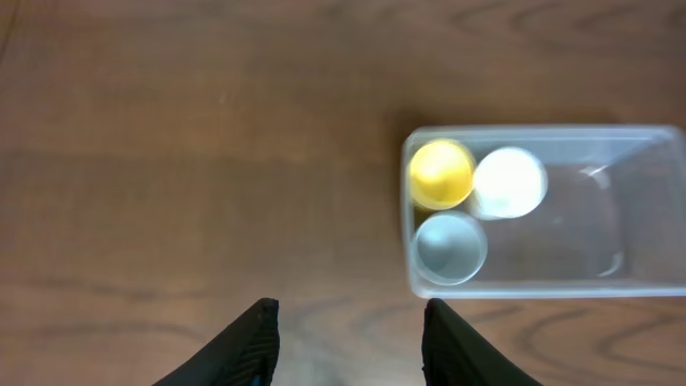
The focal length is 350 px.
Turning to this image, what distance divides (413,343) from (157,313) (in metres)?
0.337

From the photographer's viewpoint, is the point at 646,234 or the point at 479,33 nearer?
the point at 646,234

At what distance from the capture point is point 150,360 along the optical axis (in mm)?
444

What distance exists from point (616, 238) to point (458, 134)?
0.274 m

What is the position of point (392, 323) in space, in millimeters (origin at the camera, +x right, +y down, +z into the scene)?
(60, 166, 447)

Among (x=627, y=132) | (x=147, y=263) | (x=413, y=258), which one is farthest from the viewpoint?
(x=147, y=263)

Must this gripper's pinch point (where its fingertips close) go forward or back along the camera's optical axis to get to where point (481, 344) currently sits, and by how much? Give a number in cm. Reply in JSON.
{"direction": "back", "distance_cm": 2.8}

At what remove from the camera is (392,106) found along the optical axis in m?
0.515

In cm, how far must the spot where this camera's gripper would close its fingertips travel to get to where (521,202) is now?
35.8

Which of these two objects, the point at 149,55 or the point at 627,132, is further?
the point at 149,55

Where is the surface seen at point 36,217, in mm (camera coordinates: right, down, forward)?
(-441, 33, 491)

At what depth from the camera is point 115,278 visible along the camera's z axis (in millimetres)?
469

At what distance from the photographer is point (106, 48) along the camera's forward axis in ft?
1.815

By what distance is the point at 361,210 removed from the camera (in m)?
0.481

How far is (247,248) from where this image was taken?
0.474m

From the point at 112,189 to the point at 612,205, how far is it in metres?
0.704

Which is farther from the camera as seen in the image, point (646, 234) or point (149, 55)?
point (149, 55)

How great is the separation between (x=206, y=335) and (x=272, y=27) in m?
0.465

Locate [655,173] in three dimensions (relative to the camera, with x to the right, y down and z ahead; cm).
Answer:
(37.2, -2.5, 41.4)

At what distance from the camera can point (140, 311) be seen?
0.458 metres

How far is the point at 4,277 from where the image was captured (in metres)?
0.473

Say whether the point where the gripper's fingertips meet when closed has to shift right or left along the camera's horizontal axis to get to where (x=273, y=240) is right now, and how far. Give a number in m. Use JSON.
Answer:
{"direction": "left", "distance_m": 0.097}

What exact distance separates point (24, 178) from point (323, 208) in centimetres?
44.3

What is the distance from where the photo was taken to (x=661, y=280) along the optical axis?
1.430 feet

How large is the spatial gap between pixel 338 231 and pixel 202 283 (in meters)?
0.195

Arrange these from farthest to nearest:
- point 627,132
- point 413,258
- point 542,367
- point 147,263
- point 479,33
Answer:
point 479,33
point 147,263
point 542,367
point 627,132
point 413,258

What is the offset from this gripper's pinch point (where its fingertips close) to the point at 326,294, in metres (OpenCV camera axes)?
(-0.025, 0.098, 0.362)
